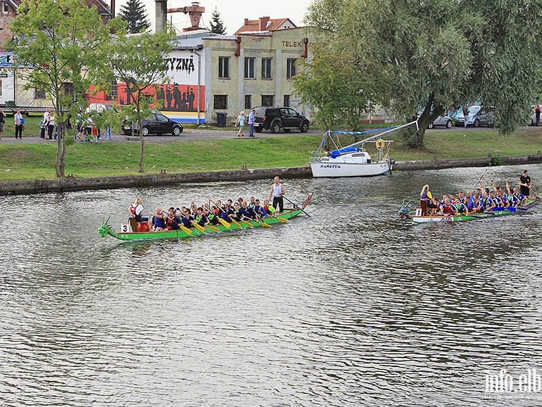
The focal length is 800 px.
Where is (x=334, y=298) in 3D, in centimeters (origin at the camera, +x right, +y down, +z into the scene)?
(186, 278, 2351)

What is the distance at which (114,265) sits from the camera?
27.2 meters

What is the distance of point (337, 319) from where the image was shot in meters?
21.6

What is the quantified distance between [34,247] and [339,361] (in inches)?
585

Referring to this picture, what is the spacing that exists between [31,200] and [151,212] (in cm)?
679

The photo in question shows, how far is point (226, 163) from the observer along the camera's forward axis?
50233 mm

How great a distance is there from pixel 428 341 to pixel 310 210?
1871cm

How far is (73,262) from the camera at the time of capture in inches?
1071

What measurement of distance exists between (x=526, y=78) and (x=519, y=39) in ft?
9.38

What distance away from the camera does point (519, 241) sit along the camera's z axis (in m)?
31.9

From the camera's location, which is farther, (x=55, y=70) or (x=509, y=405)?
(x=55, y=70)

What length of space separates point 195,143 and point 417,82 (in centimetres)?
1573

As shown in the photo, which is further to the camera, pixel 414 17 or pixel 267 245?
pixel 414 17

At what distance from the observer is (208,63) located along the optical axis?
65945mm

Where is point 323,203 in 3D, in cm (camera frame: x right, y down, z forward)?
(261, 2, 3996)

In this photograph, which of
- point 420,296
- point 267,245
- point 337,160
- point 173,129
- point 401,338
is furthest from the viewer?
point 173,129

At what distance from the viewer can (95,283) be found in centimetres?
2486

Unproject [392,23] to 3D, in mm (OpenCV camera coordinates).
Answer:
(8229, -12226, 54355)

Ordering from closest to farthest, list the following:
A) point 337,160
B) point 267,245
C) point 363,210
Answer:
1. point 267,245
2. point 363,210
3. point 337,160

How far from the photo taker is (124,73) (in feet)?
148

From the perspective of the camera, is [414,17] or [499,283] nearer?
[499,283]

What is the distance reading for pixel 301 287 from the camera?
24.7 m

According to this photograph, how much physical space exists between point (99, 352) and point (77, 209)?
18.4 metres
